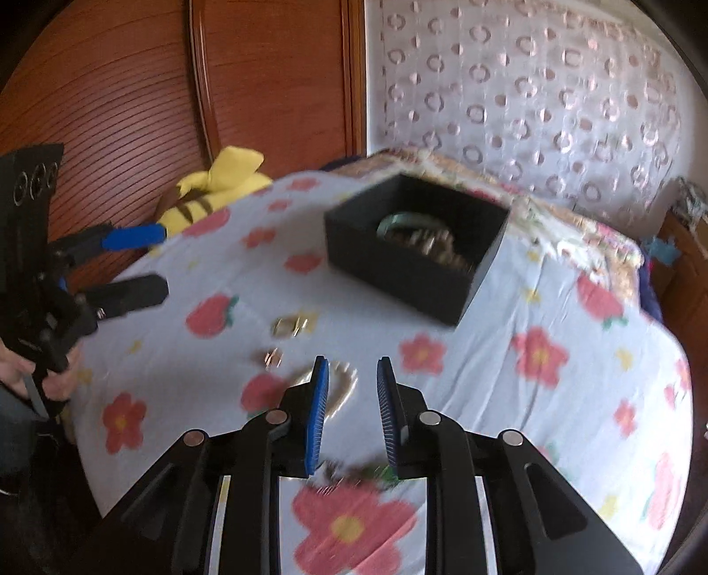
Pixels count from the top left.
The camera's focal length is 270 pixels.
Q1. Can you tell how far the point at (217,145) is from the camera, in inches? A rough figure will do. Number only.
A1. 27

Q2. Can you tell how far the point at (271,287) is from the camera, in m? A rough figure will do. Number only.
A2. 0.24

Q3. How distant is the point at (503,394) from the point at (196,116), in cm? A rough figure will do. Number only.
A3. 96

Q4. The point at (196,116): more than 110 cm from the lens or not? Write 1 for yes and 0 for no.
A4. 0

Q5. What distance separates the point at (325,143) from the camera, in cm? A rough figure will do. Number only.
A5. 108

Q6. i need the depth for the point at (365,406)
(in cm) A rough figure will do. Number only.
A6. 16

